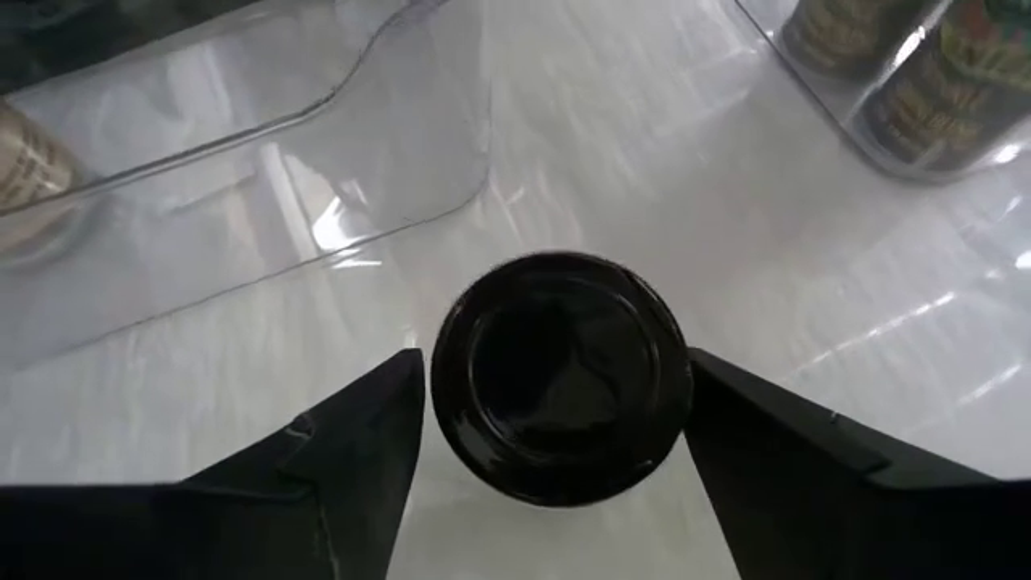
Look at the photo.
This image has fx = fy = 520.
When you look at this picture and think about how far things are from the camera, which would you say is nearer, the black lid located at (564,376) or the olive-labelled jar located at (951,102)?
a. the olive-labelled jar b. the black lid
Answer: b. the black lid
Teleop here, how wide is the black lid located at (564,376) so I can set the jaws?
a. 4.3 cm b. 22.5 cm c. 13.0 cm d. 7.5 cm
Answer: a. 4.3 cm
